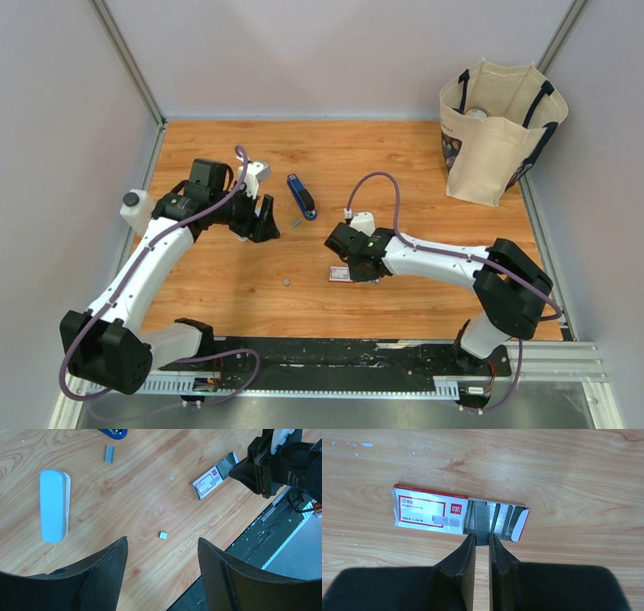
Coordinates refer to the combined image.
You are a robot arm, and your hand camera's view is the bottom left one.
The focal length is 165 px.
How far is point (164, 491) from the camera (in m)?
0.323
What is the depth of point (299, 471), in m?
0.201
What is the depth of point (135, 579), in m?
0.324
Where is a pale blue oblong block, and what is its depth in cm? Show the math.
Location: (54, 504)
Edges: (55, 469), (55, 542)
Apparent span = 542 - 469 = 73 px
Real span ≈ 10.4 cm
Distance from the camera = focal length × real span / apparent span = 165 × 10.4 / 73 = 23.5 cm
